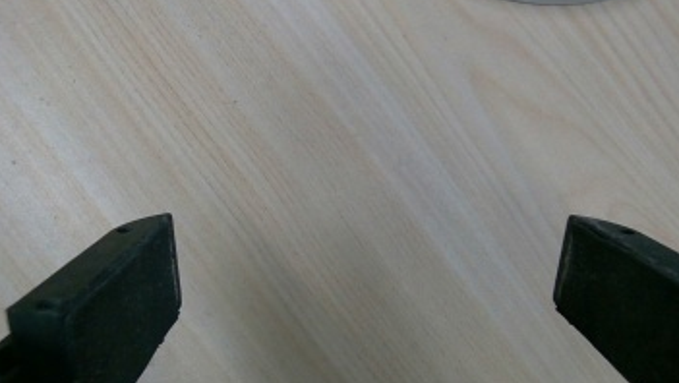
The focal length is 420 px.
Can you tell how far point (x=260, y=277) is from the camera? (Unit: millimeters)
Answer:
136 mm
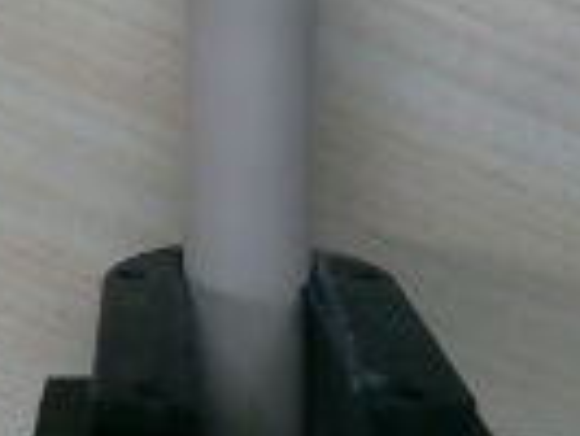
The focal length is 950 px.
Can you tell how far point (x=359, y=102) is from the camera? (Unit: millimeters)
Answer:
115 mm
